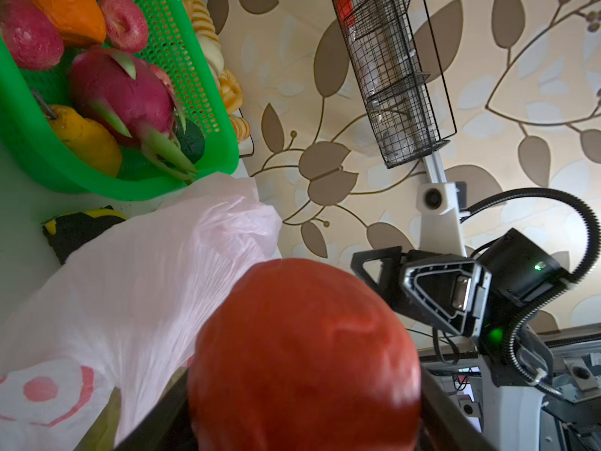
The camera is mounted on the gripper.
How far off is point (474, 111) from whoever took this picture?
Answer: Around 51.1 centimetres.
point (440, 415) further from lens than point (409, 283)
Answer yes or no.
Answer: no
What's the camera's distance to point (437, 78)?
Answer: Somewhere near 51.0 centimetres.
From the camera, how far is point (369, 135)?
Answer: Close to 58.7 centimetres.
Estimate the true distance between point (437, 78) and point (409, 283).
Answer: It comes to 48.9 centimetres.
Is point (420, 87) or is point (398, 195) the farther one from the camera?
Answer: point (398, 195)
